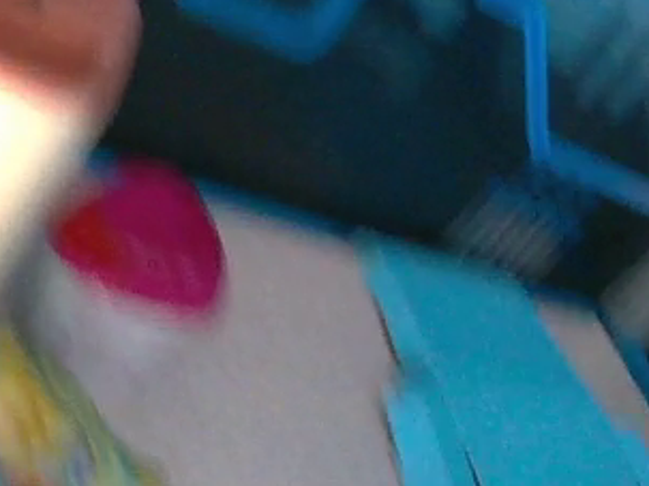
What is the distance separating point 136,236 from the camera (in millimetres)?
422

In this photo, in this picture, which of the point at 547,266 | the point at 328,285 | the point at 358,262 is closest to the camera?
the point at 328,285

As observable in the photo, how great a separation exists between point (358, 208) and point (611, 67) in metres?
0.26

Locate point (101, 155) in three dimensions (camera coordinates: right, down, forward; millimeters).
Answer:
(-175, -69, 650)

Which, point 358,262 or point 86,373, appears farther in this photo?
point 358,262

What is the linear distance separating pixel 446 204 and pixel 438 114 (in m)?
0.11

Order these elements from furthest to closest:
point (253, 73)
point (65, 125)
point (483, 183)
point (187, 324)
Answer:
point (483, 183), point (253, 73), point (187, 324), point (65, 125)

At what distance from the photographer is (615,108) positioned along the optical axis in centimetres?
75.3

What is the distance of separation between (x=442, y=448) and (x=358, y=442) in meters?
0.07

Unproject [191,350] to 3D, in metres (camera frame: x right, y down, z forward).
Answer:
(-0.086, 0.068, 0.547)

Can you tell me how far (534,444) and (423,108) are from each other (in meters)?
0.28

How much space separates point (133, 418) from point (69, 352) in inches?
2.33

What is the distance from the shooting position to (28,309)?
1.460ft

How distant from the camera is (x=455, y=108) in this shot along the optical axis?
2.320 feet

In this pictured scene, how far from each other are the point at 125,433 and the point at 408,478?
20.3 cm

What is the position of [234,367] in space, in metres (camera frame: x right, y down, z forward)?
(-0.059, 0.080, 0.557)

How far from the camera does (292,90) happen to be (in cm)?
65.2

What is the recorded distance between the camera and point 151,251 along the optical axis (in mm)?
422

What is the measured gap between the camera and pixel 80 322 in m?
0.44

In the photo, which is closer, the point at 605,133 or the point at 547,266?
the point at 605,133

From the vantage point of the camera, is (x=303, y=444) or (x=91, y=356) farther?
(x=303, y=444)

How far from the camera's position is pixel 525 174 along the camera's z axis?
2.580 feet

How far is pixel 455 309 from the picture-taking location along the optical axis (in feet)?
2.40
